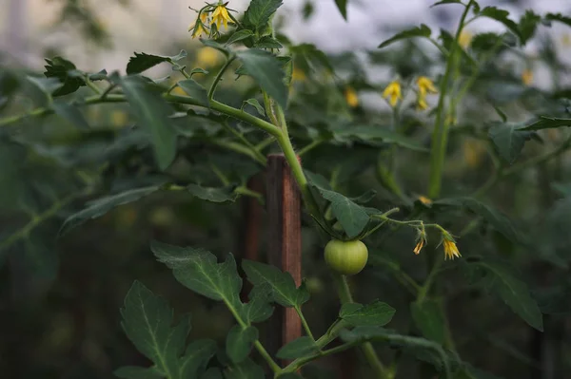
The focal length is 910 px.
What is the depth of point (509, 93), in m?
0.974
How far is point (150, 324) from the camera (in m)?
0.728
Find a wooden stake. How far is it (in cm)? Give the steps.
Position in the image: (284, 243)
Opposite edges: (282, 154), (285, 342)
Span in pixels = √((285 − 282)² + (342 − 154)²) = 188 px
Actual span ≈ 16.9 cm
Distance from the camera = focal length × actual span ÷ span in pixels = 910 × 16.9 ÷ 188 = 81.8 cm
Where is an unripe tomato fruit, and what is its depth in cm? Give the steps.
Position in the image: (346, 256)
Opposite edges: (325, 253), (366, 259)
Span in pixels = √((366 − 325)² + (259 − 253)²) = 41 px
Actual span ≈ 3.4 cm
Distance from the camera = focal length × actual span ÷ span in pixels = 910 × 3.4 ÷ 41 = 75.5 cm
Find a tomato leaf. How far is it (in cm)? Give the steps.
Position in the image: (105, 206)
Opposite edges: (60, 228), (158, 186)
Span in pixels = √((158 − 60)² + (228 − 186)²) = 107 px
Actual span ≈ 9.3 cm
Distance from the camera = focal length × actual span ÷ span in pixels = 910 × 9.3 ÷ 107 = 79.1 cm
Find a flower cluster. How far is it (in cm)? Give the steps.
Position in the image: (421, 92)
Opposite edges: (383, 94), (437, 90)
Span in pixels = √((437 − 383)² + (94 − 90)²) = 54 px
Actual span ≈ 5.8 cm
Distance from the camera = focal length × actual span ÷ span in pixels = 910 × 5.8 ÷ 54 = 97.7 cm
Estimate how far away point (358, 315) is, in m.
0.725
